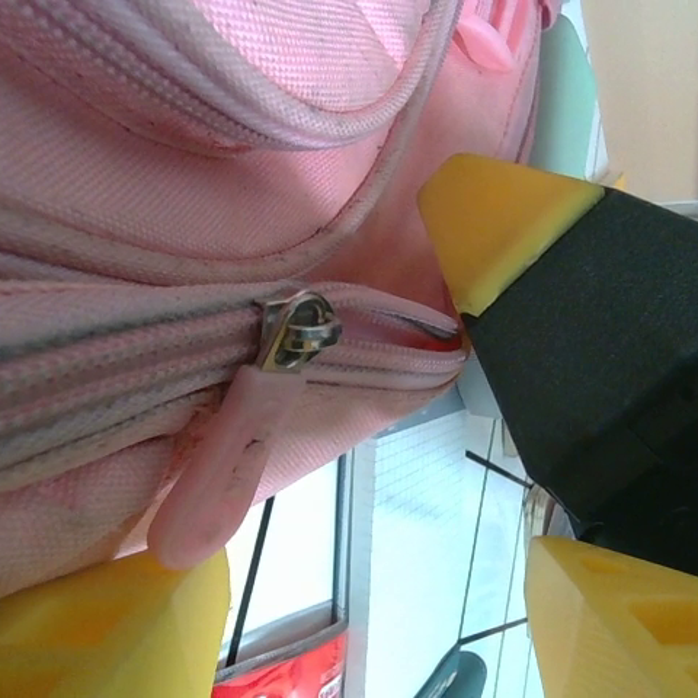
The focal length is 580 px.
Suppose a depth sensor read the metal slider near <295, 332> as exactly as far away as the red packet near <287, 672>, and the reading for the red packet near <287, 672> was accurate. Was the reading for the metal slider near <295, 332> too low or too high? Too high
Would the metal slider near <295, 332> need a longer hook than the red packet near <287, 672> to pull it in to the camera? No
